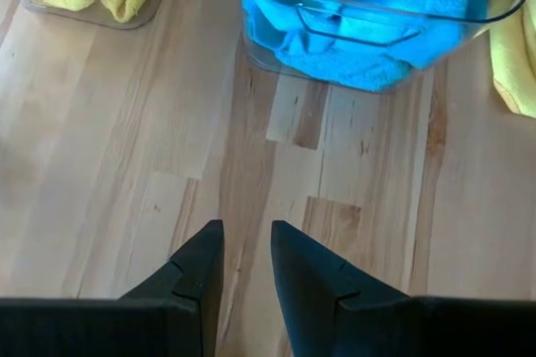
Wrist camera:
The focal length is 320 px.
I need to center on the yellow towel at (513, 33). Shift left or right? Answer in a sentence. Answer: To line up with the yellow towel at (513, 33), the gripper must shift right.
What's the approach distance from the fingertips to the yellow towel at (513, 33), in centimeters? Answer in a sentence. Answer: Measured along the approach axis, the fingertips are short of the yellow towel at (513, 33) by 20.1 centimeters.
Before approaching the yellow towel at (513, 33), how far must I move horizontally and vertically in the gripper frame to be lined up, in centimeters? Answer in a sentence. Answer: The alignment correction needed for the yellow towel at (513, 33) in the gripper frame is 23.6 centimeters to the right and 8.1 centimeters up.
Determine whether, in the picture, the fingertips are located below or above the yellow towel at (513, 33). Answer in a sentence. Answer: The fingertips appear below the yellow towel at (513, 33) in the picture.
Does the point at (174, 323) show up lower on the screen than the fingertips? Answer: Yes.
